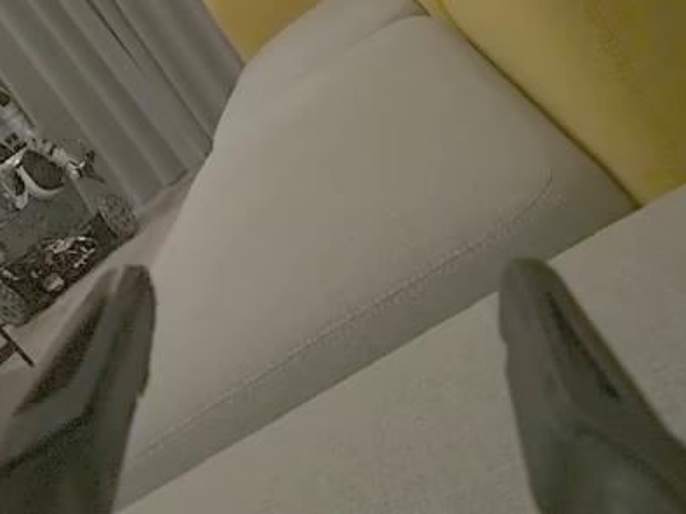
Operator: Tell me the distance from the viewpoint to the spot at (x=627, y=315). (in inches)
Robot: Around 15.2 in.
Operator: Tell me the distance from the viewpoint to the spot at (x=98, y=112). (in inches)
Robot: Around 151.1 in.
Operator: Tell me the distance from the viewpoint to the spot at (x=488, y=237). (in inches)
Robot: Around 26.5 in.
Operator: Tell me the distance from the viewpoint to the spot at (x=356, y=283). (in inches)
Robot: Around 27.8 in.
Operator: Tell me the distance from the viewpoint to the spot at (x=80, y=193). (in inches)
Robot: Around 137.9 in.
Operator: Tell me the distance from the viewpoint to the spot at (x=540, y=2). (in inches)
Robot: Around 23.3 in.
